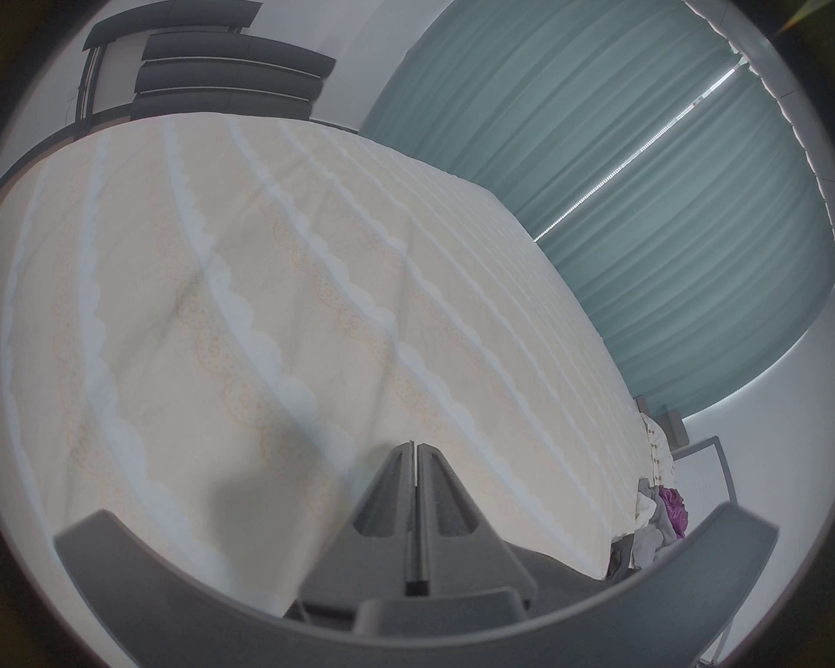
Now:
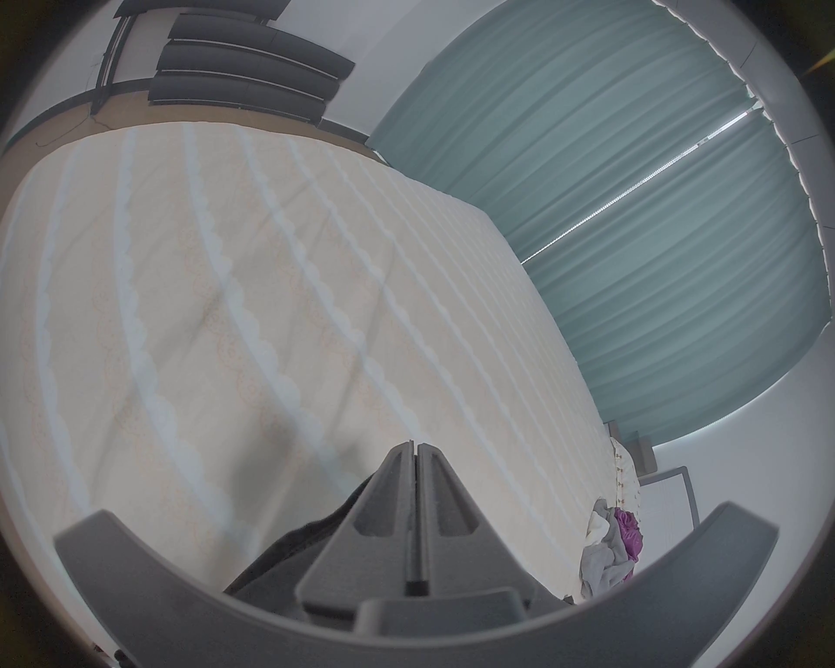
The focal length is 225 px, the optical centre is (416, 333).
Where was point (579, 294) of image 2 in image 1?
[596, 267]
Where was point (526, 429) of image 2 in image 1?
[574, 413]
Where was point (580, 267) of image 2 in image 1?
[593, 239]
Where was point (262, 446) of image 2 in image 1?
[269, 483]
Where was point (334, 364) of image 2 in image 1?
[359, 355]
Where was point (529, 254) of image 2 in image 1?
[540, 231]
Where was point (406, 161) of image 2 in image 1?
[401, 151]
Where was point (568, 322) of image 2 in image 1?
[587, 298]
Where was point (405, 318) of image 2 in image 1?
[437, 294]
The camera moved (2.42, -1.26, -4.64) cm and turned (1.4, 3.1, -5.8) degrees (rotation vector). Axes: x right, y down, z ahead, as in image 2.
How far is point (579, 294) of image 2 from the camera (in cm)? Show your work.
Same point in image 1: (596, 267)
Lens distortion: too large to triangulate
Depth ≈ 117.7 cm
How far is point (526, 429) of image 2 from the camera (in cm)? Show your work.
Same point in image 1: (574, 413)
Lens distortion: too large to triangulate
Depth ≈ 34.3 cm
